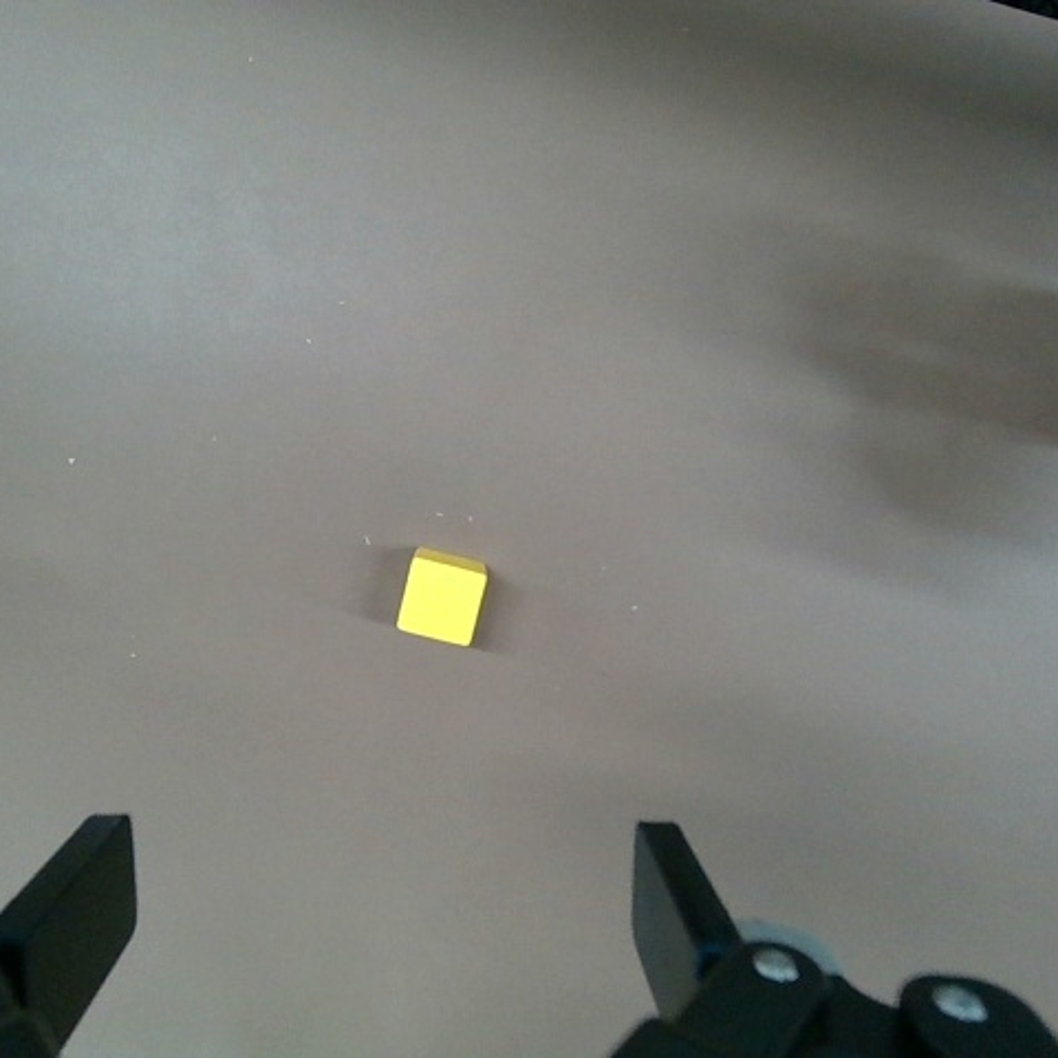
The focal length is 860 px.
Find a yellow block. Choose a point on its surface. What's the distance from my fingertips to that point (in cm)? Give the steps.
Where the fingertips would meet: at (392, 843), depth ~ 16.4 cm
Yellow block: at (439, 607), depth ~ 55.5 cm
Ahead = object depth - fingertip depth = 55.5 - 16.4 = 39.1 cm
Right of the fingertips ~ 0.5 cm
Down from the fingertips ~ -1.1 cm
Straight-line distance = sqrt(ahead**2 + right**2 + down**2) = sqrt(39.1**2 + 0.5**2 + (-1.1)**2) = 39.1 cm
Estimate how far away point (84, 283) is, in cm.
58.7
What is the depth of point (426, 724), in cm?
61.5
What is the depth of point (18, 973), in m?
0.113
